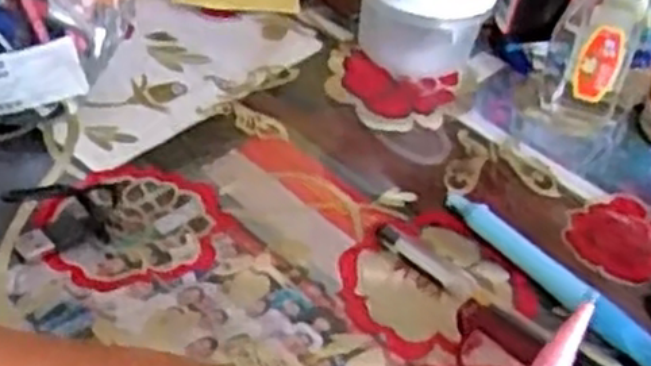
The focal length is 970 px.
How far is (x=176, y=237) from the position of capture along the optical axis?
0.395 m

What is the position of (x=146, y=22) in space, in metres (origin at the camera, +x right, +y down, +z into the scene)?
(-0.092, -0.083, 0.501)

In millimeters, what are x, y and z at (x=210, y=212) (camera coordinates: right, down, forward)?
(-49, 13, 408)

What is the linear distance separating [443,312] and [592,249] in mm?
78

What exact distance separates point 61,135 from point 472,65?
0.211 m

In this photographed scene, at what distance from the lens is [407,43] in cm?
47.8

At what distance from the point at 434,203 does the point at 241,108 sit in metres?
0.104

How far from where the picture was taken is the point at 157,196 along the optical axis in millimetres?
412

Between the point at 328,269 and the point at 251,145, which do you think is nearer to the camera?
the point at 328,269

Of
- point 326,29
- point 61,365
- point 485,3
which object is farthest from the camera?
point 326,29

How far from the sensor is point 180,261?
1.270 ft

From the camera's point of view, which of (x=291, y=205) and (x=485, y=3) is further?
(x=485, y=3)

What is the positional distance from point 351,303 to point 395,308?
0.056 feet

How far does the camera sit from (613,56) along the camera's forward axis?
452 mm

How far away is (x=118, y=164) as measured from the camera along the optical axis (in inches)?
16.83

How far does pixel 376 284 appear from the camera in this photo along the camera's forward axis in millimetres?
387

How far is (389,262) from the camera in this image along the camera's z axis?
39.6cm

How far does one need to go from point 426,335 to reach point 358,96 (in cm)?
14.4

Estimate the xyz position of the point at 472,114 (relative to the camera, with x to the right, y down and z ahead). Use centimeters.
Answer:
(7.1, -3.3, 47.5)

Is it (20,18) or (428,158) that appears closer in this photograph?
(20,18)

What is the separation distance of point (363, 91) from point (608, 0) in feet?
0.391

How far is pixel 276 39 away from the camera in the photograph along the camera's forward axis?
19.79 inches

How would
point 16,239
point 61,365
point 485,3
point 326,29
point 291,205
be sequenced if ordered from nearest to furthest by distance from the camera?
point 61,365
point 16,239
point 291,205
point 485,3
point 326,29
